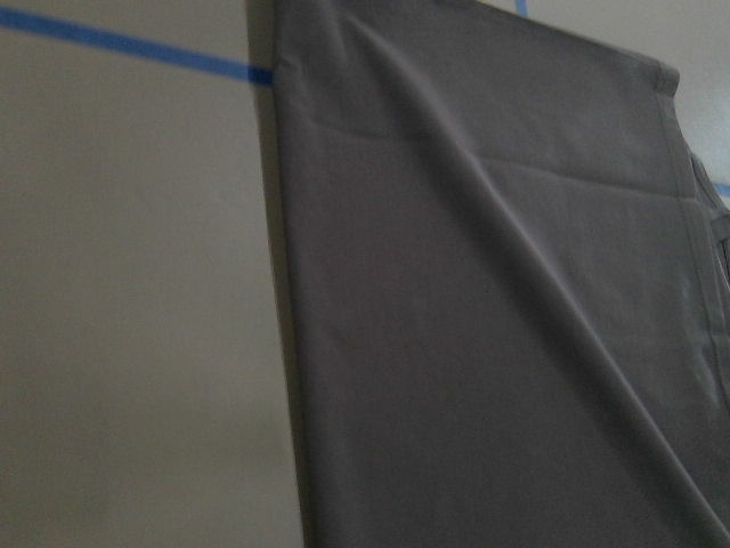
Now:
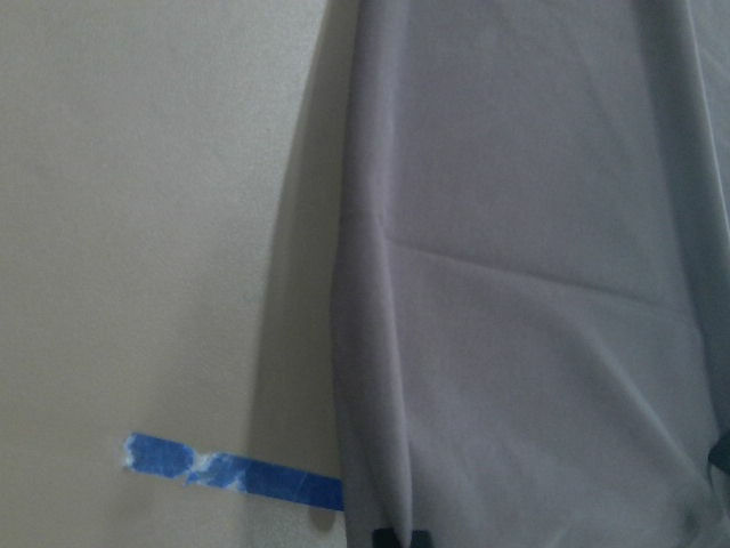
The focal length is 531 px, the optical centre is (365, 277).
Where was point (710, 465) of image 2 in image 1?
out of view
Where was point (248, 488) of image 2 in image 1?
out of view
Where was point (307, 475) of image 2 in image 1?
out of view
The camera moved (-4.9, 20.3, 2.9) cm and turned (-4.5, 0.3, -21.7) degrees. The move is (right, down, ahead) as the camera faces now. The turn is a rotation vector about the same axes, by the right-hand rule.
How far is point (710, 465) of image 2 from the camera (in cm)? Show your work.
Same point in image 1: out of view, so can't triangulate
Estimated depth ≈ 28.3 cm
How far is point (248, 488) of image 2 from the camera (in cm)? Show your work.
Same point in image 1: out of view, so can't triangulate
Estimated depth ≈ 16.6 cm
